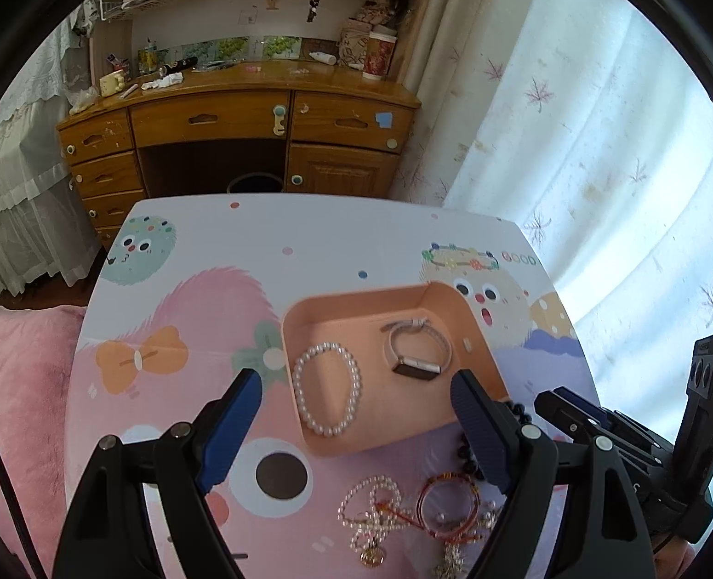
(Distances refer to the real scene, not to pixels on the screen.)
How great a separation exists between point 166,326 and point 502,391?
323 millimetres

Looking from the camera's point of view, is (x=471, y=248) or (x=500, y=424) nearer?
(x=500, y=424)

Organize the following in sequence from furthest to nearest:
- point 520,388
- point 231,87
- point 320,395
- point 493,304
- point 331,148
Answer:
1. point 331,148
2. point 231,87
3. point 493,304
4. point 520,388
5. point 320,395

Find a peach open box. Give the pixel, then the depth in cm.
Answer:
(465, 311), 26.3 cm

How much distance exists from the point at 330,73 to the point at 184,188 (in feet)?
2.396

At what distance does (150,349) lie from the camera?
21.4 cm

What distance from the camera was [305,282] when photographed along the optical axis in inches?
11.69

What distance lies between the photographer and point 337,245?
34.0 centimetres

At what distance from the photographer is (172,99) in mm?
511

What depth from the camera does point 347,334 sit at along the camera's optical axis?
26.9 cm

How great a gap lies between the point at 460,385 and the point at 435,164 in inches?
25.06

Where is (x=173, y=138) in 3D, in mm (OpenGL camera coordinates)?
(-525, 445, -606)

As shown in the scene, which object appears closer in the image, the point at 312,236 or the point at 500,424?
the point at 500,424

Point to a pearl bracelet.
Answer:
(326, 387)

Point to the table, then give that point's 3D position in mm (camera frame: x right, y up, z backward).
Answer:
[309,245], at (-56, 52, -330)

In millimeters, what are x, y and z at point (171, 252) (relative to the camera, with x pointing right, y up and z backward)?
(-219, 45, -283)

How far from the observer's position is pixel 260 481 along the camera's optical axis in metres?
0.176

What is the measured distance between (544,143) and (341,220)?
40.6 cm

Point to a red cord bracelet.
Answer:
(447, 507)

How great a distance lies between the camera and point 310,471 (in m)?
0.190

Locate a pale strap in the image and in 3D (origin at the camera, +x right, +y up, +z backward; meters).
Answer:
[416,350], at (0.060, -0.060, -0.273)

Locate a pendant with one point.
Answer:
(373, 556)

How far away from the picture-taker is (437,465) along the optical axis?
210 mm
